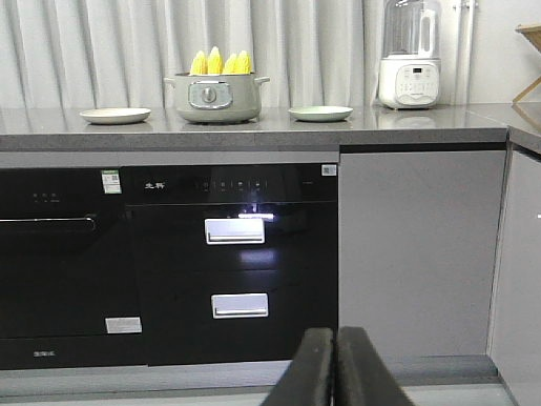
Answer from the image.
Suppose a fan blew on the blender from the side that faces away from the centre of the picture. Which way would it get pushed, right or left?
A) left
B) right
A) left
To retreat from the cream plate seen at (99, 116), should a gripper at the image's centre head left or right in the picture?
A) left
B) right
B) right
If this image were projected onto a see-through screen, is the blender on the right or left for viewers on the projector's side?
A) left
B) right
B) right
